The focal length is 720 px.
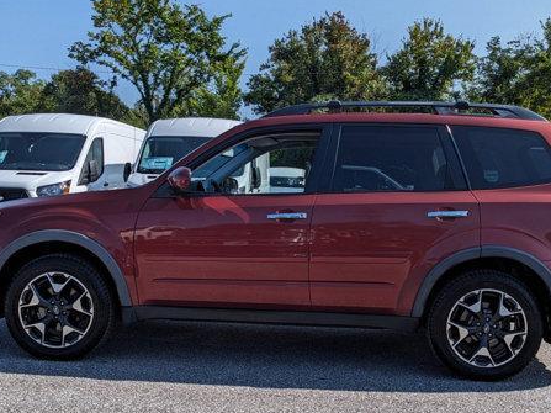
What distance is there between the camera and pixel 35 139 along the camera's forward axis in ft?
38.2

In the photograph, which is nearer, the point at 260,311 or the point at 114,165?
the point at 260,311

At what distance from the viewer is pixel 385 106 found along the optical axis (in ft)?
16.5

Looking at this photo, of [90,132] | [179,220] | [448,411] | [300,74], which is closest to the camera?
[448,411]

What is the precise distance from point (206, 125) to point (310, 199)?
7.87 m

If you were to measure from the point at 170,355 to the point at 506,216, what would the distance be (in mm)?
2661

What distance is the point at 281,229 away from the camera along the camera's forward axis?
194 inches

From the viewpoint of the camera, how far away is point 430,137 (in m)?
5.08

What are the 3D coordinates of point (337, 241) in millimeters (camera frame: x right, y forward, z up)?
(418, 4854, -235)

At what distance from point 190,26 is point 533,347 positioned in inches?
1480

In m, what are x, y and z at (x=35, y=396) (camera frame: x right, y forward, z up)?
(-1.49, 4.39, -1.17)

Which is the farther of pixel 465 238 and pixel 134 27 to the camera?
pixel 134 27

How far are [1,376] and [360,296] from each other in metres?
2.48

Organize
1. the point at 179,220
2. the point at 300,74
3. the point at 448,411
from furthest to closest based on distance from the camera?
1. the point at 300,74
2. the point at 179,220
3. the point at 448,411

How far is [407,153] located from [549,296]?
136 cm

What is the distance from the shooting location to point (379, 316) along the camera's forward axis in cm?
489

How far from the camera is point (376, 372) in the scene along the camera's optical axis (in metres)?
5.05

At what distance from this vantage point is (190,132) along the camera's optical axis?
12.3m

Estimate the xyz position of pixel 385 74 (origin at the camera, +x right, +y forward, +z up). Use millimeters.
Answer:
(5319, 34923, 6388)

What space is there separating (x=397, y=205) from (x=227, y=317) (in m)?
1.42

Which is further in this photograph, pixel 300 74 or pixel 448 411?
pixel 300 74

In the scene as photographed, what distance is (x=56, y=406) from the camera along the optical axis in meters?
4.22

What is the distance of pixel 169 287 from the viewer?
507 cm
